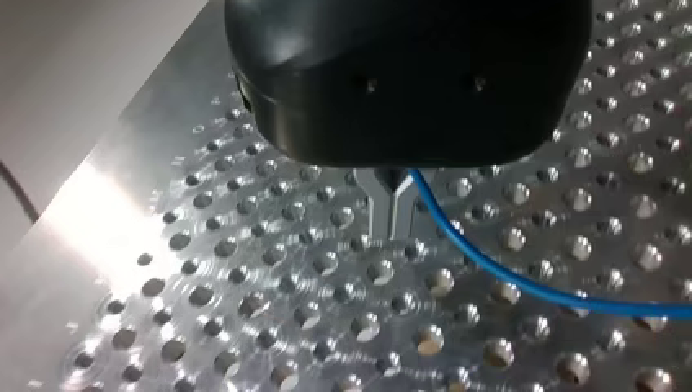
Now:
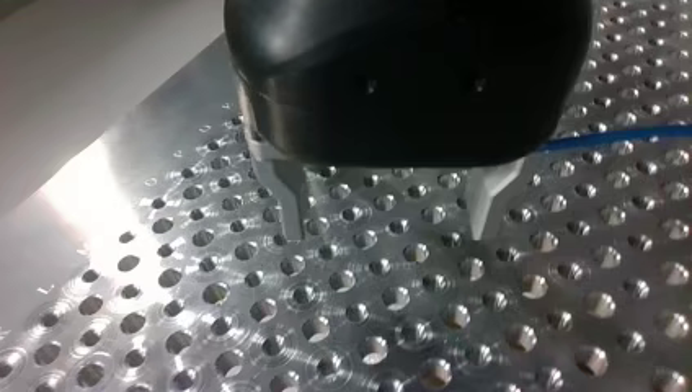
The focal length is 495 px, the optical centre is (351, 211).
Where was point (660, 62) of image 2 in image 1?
out of view
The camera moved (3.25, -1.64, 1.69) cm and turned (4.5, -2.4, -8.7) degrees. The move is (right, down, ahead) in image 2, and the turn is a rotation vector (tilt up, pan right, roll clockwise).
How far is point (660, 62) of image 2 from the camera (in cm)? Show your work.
Same point in image 1: out of view, so can't triangulate
Depth ≈ 24.3 cm
